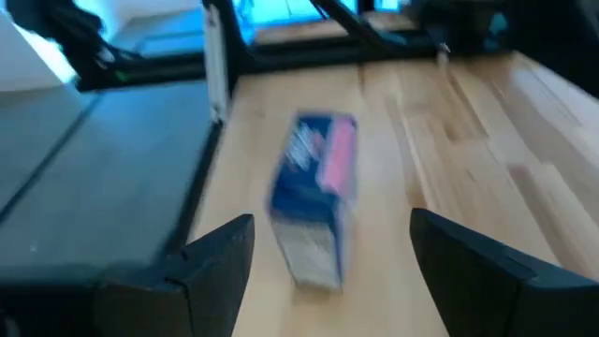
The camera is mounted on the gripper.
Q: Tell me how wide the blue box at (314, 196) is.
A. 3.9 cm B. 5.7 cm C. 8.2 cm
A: A.
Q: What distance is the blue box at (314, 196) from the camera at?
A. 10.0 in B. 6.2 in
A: B.
